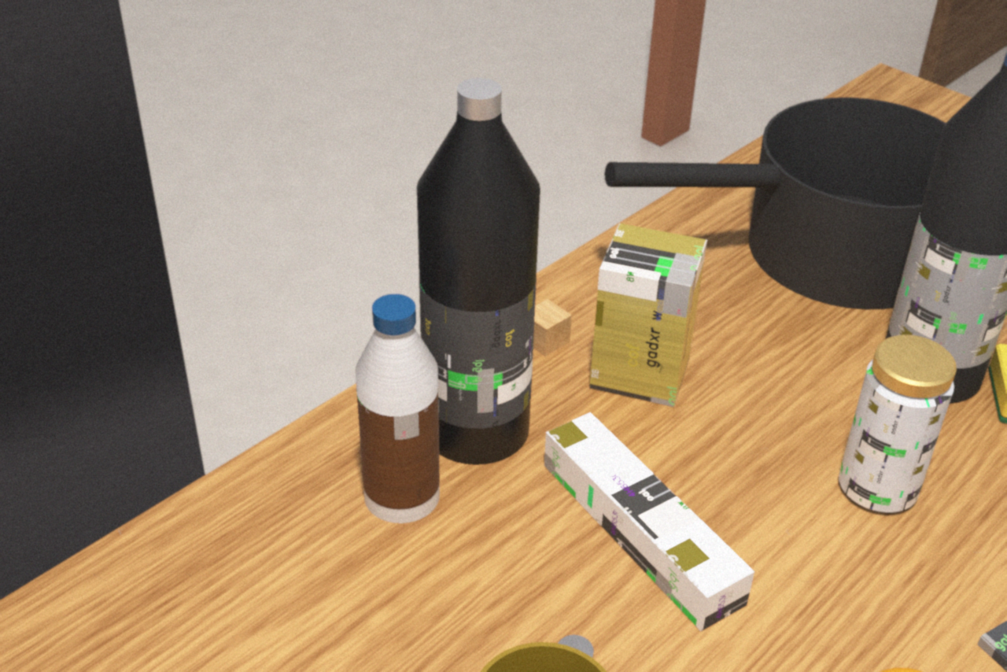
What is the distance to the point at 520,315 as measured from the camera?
36.61 inches

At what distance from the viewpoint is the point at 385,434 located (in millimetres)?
901

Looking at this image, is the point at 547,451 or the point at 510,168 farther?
the point at 547,451

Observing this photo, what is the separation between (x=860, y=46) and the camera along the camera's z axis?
3.31 metres

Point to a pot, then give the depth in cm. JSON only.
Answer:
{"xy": [811, 221], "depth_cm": 114.0}

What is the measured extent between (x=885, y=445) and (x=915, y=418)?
35 millimetres

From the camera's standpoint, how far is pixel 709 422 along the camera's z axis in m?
1.05

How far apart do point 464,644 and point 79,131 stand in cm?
91.3

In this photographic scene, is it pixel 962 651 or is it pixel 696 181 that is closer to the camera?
pixel 962 651

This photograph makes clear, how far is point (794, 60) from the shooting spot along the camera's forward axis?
323.7 cm

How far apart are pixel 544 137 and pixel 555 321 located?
1.86m

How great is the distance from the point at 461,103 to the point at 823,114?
1.799ft

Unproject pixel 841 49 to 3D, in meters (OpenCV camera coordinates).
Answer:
(0.883, -0.749, 3.295)

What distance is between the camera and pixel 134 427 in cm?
179.4

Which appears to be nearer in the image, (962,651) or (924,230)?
(962,651)

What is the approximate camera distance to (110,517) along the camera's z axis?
1.85 meters

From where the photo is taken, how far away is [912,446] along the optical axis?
3.035ft

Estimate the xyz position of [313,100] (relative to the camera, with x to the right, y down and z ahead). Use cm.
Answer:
(-45.6, -56.5, 302.5)
